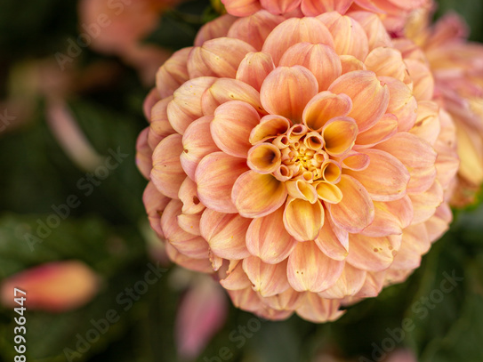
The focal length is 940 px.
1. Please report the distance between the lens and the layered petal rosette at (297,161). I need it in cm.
Its depth is about 29.1 centimetres.
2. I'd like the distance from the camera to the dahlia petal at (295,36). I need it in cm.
28.8 centimetres, roughly.
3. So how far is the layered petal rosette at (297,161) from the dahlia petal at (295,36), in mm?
Around 39 millimetres.
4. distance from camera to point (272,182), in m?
0.294 metres from the camera.
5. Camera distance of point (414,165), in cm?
It's 28.2 centimetres away.
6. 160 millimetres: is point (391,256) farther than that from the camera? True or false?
true
